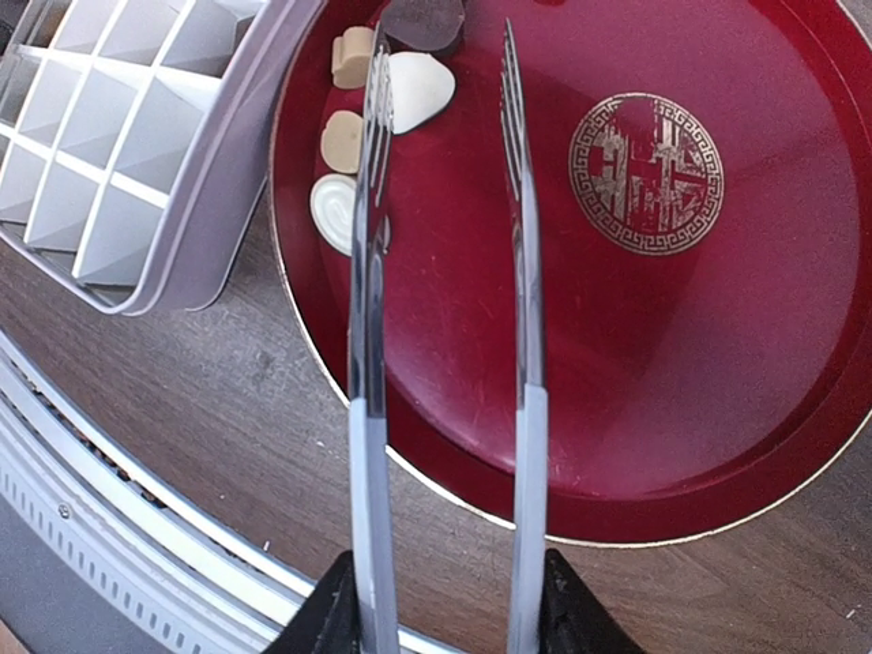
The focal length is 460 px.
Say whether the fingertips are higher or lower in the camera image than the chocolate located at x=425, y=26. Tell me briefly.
In the camera image, the fingertips appear lower than the chocolate located at x=425, y=26.
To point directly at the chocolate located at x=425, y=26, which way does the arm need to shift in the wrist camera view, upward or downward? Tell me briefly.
Go up to aim at the chocolate located at x=425, y=26.
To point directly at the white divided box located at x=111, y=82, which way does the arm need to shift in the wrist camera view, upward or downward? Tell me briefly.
Go up to aim at the white divided box.
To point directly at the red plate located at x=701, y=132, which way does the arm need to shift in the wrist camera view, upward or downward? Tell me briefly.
Go up to aim at the red plate.
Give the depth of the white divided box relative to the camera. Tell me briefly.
The white divided box sits about 6.2 inches away.
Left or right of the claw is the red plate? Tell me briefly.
The red plate? right.
